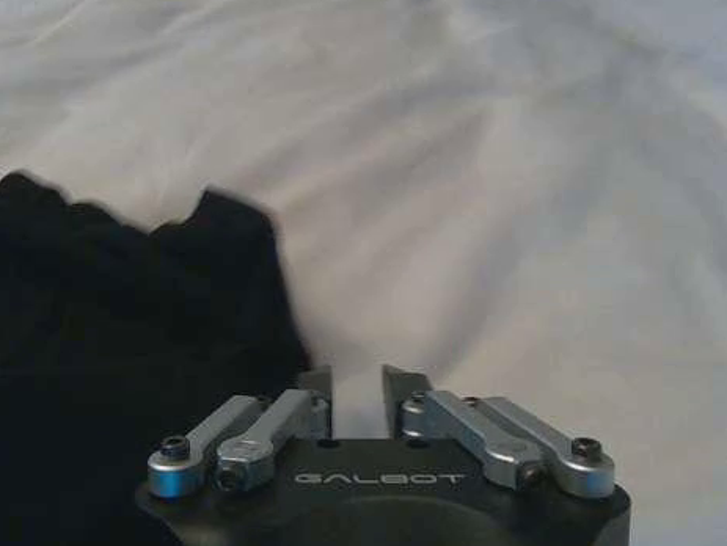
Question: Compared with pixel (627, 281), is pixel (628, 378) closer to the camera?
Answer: yes

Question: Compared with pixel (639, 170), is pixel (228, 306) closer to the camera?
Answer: yes

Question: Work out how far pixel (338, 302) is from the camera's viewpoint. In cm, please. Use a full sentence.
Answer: Looking through the camera, pixel (338, 302) is about 29.2 centimetres away.

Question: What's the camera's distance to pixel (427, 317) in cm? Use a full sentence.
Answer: Pixel (427, 317) has a depth from the camera of 29.1 centimetres.

